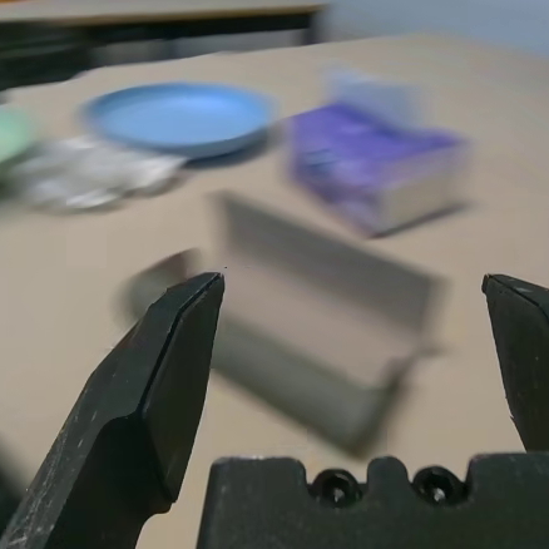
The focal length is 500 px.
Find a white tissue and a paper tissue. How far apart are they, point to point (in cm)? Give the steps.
White tissue: pixel (77, 173), depth: about 37.4 cm
Paper tissue: pixel (389, 172), depth: about 35.6 cm
Difference across the image: about 23.5 cm
Depth difference = 37.4 - 35.6 = 1.8 cm
Total distance = sqrt(difference across the image^2 + depth difference^2) = sqrt(23.5^2 + 1.8^2) = 23.6 cm
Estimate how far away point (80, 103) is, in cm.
56.8
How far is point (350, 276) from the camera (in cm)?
27.8
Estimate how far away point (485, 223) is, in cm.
40.6
